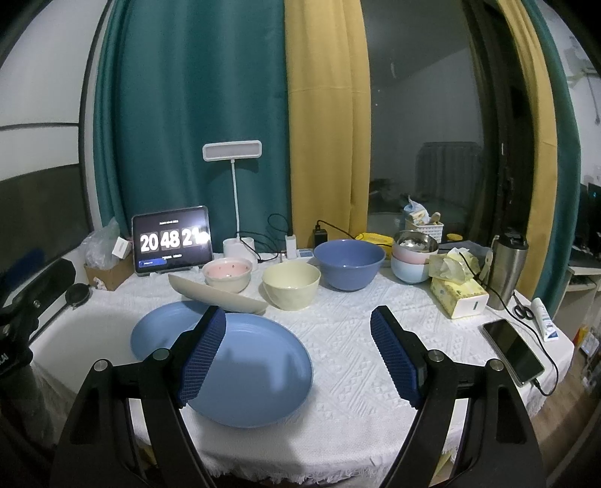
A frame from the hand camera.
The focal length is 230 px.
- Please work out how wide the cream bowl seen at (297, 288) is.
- To fit around the cream bowl seen at (297, 288), the fingers should spread 4.1 inches.
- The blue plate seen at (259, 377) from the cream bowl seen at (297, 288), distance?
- A string stretched from the blue plate seen at (259, 377) to the cream bowl seen at (297, 288) would measure 6.9 inches.
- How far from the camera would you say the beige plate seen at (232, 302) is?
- From the look of it, the beige plate seen at (232, 302) is 13.2 inches from the camera.
